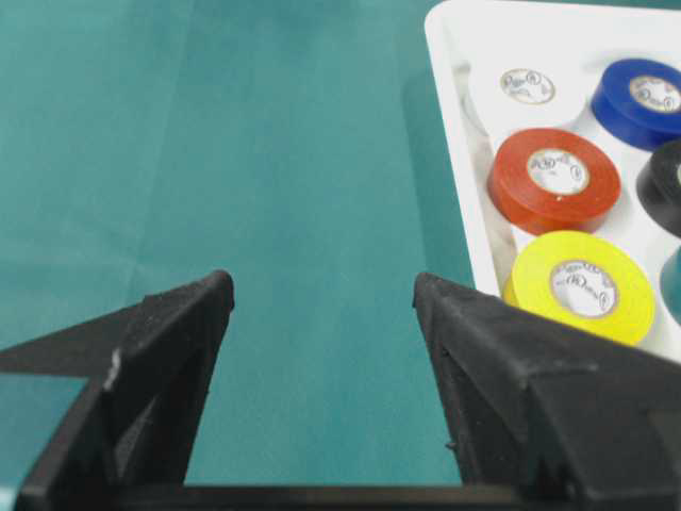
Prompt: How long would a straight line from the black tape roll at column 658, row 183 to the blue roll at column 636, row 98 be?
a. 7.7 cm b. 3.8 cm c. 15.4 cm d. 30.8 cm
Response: a.

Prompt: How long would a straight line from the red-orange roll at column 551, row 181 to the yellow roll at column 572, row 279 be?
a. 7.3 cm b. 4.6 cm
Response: a.

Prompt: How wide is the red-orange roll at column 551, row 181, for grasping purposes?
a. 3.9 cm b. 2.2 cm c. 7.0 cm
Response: c.

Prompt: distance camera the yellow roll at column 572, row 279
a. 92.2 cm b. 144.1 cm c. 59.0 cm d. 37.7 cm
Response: d.

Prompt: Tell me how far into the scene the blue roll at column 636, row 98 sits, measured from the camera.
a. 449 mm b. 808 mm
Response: a.

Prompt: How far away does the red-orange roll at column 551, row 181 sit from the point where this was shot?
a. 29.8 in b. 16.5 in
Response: b.

